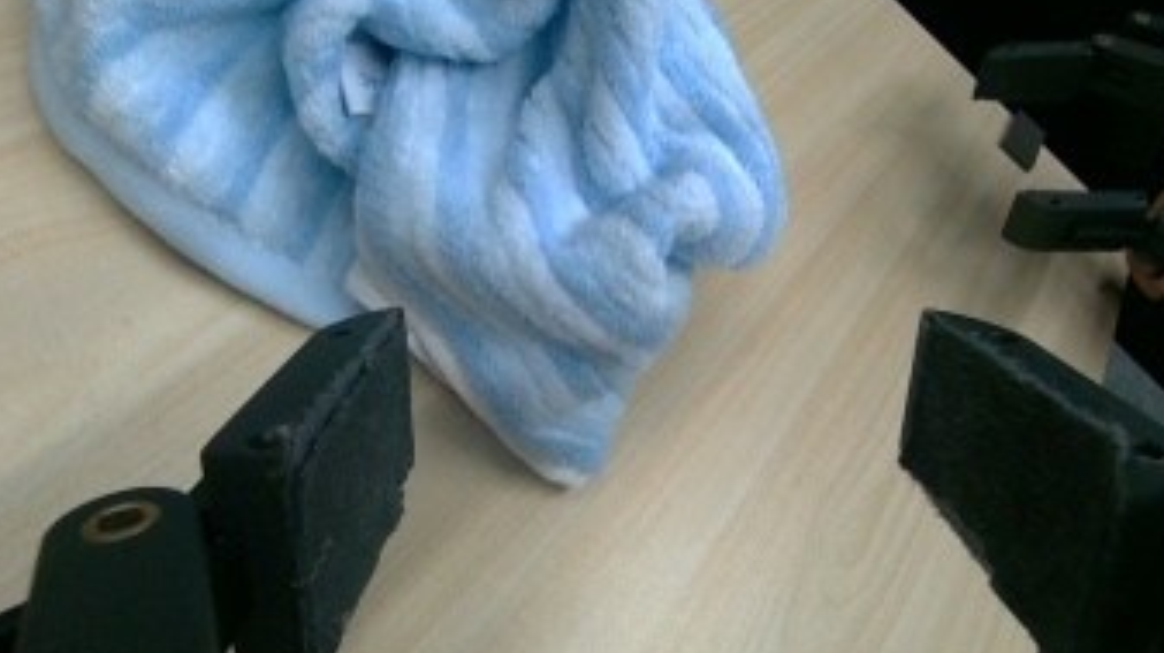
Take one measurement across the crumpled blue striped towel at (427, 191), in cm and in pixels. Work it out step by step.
Real size ≈ 14.9 cm
Endpoints: (112, 191), (782, 191)
Apparent size = 782 - 112 = 670 px
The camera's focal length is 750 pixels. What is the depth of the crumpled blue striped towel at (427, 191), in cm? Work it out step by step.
Depth = focal length * real size / apparent size = 750 * 14.9 / 670 = 16.7 cm
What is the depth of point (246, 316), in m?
0.174
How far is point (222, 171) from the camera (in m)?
0.169
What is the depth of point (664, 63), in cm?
16.6
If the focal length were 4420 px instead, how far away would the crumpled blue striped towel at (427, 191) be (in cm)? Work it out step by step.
Depth = focal length * real size / apparent size = 4420 * 14.9 / 670 = 98.3 cm
